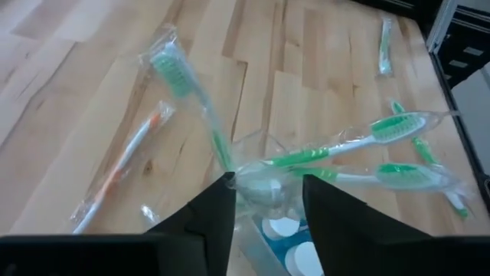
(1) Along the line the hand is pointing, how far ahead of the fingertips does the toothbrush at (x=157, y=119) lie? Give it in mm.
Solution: 192
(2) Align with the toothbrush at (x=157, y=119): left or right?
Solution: left
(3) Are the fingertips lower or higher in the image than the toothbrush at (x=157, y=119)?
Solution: lower
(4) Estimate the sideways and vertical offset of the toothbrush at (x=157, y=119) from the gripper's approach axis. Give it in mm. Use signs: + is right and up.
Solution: -119, -22
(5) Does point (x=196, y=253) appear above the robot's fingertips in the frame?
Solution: no
